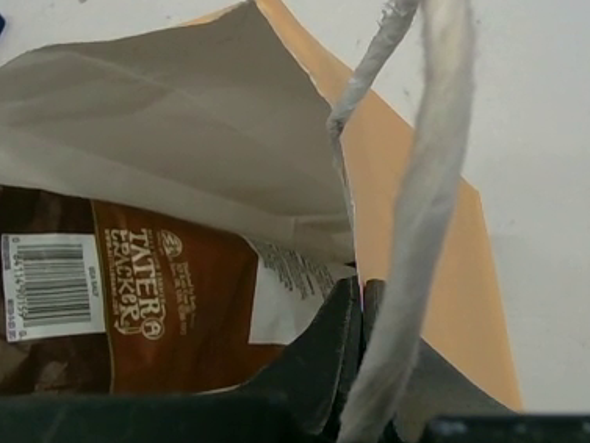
Q: How far back is pixel 244,219 relative to pixel 13,166, as seen by the camera? Answer in a sentence.
A: Depth difference is 2.9 in.
Q: How far is pixel 14,235 away from pixel 119,191? Tell me briefly.
A: Around 1.7 in.
Q: Distance of pixel 188,143 relative to pixel 240,132? Tell me briefly.
A: Around 0.8 in, point to point.
Q: What's the z-distance of pixel 188,143 from the camera? Tell me briefly.
A: 9.9 in or so.
